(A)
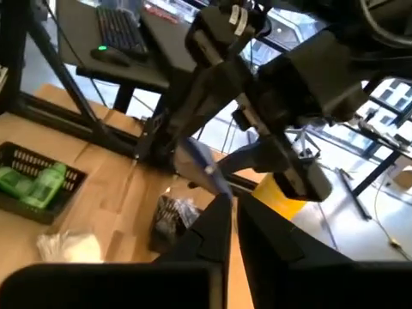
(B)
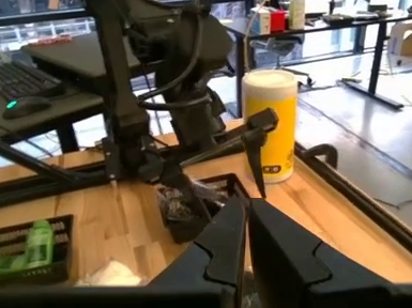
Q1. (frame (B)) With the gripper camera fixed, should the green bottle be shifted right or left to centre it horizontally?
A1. right

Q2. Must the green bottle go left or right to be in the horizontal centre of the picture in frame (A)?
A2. right

